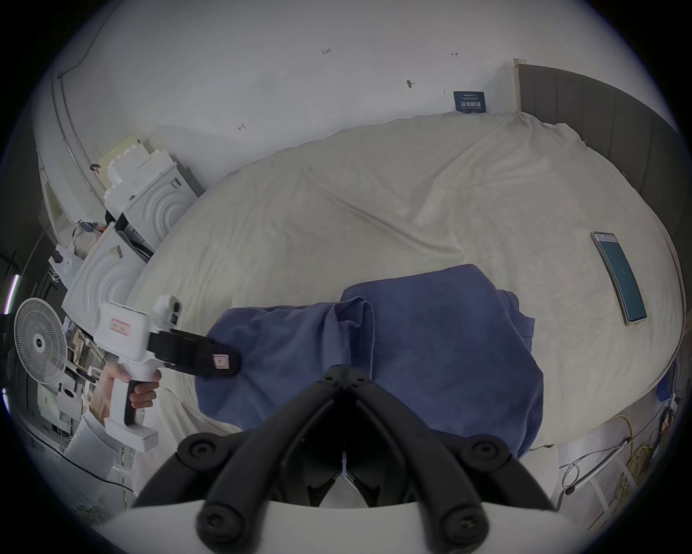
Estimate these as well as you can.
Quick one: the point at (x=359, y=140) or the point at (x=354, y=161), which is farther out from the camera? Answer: the point at (x=359, y=140)
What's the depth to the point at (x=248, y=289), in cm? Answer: 32.6cm
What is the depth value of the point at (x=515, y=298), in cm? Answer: 17.5cm
